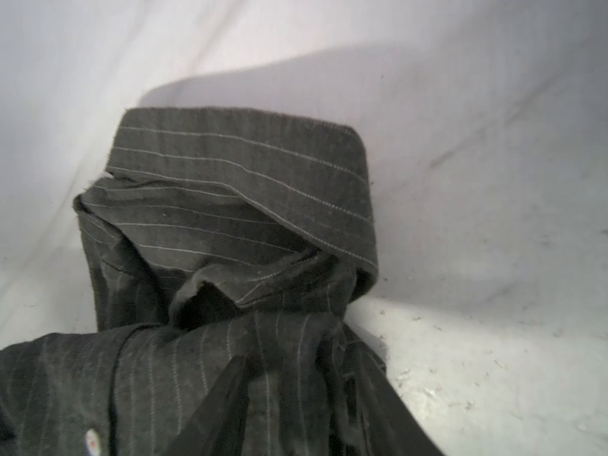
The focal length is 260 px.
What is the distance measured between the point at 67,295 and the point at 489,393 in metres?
0.309

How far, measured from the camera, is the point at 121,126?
15.1cm

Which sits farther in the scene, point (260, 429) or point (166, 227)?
point (166, 227)

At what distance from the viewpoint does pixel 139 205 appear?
15.0 cm

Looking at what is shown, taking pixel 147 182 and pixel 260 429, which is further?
pixel 147 182

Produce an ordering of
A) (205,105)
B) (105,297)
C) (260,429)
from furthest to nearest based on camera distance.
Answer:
(105,297)
(205,105)
(260,429)

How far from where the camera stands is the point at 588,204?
88 mm

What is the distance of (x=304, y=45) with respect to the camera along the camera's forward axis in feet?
0.378

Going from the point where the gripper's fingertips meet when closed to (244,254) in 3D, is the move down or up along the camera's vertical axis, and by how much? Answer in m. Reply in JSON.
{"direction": "up", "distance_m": 0.036}

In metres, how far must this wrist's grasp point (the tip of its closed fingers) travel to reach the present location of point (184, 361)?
0.048

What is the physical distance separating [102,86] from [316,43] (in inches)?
6.15

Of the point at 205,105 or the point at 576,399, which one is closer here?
the point at 576,399

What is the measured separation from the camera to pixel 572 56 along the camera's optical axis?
0.276 ft

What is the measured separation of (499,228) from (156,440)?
6.18 inches

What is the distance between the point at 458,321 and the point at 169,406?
0.123 metres

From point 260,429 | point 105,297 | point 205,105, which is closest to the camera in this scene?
point 260,429

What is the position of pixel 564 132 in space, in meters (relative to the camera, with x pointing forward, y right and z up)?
(0.087, 0.088, 0.030)

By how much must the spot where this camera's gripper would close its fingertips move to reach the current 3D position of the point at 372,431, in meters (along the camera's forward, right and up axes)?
(-0.020, 0.023, -0.007)

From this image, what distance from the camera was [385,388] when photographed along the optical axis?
0.248ft

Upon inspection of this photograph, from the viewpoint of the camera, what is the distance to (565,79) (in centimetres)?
8.5

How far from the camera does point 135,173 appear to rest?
0.484 feet

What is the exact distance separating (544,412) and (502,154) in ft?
0.306

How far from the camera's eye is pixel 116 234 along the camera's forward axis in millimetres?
159

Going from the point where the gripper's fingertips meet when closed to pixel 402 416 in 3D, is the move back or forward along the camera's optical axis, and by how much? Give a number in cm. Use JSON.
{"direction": "back", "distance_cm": 3.0}

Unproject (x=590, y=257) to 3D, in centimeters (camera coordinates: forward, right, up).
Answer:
(9.0, 9.8, -0.9)

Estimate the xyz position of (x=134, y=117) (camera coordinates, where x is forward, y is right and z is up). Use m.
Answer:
(0.146, -0.099, 0.060)

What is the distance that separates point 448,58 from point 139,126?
6.19 inches
